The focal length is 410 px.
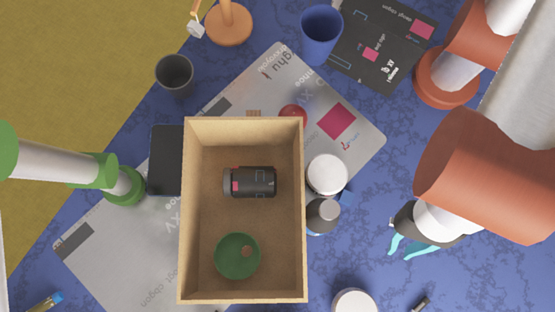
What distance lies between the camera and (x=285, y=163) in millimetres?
851

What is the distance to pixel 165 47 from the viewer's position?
65.19 inches

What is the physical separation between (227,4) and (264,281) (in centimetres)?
55.6

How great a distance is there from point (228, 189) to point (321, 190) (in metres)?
0.18

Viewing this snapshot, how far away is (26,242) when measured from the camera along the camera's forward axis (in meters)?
1.46

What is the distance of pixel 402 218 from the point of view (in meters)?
0.54

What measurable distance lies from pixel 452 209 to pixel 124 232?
63.1 centimetres

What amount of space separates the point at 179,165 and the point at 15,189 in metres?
1.02

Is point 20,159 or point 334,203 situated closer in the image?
point 20,159

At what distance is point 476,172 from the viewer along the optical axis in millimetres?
375

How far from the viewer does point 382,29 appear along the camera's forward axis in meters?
0.70

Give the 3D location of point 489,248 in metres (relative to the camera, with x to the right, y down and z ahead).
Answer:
(0.426, 0.186, 0.825)

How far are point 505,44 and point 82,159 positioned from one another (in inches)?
26.88

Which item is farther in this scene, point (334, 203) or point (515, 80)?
point (334, 203)

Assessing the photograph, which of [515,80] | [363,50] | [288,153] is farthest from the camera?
[288,153]

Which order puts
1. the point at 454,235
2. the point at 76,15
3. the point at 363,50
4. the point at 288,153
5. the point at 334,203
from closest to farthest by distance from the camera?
the point at 454,235 → the point at 334,203 → the point at 363,50 → the point at 288,153 → the point at 76,15

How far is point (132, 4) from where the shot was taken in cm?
169.8

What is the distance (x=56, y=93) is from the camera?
5.239 feet

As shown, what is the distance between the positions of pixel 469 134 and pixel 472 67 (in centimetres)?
44.3

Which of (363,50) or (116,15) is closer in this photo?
(363,50)

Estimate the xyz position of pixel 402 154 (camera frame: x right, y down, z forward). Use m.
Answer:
(0.265, -0.003, 0.866)

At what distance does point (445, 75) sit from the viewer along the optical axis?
820mm

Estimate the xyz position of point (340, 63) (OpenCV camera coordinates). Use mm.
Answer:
(133, -197, 871)
